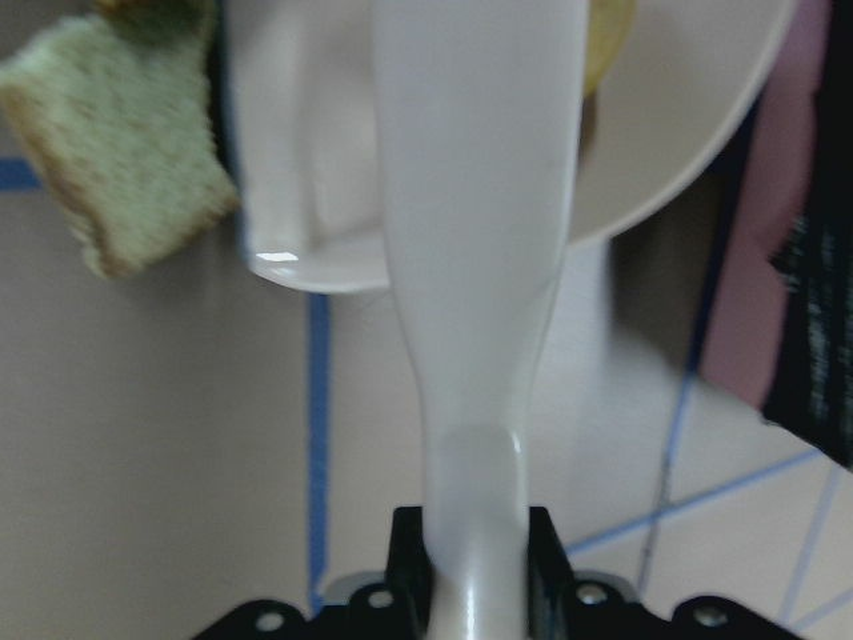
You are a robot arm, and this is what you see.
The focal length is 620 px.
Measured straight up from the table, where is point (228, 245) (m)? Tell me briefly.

It's 0.00 m up.

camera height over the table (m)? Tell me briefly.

It's 0.22 m up.

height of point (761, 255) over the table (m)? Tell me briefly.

It's 0.02 m up.

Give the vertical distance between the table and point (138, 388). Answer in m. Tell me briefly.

Its height is 0.00 m.

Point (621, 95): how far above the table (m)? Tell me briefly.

Its height is 0.03 m.

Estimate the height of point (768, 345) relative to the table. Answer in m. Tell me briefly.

It's 0.04 m up.

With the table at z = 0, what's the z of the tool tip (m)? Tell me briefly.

The drop is 0.12 m.

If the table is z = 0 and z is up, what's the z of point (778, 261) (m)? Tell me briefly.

It's 0.03 m up.

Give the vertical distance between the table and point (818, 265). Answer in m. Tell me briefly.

Its height is 0.06 m.

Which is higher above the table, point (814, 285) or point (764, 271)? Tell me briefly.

It's point (814, 285).

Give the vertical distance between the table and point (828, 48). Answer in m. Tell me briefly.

Its height is 0.04 m.

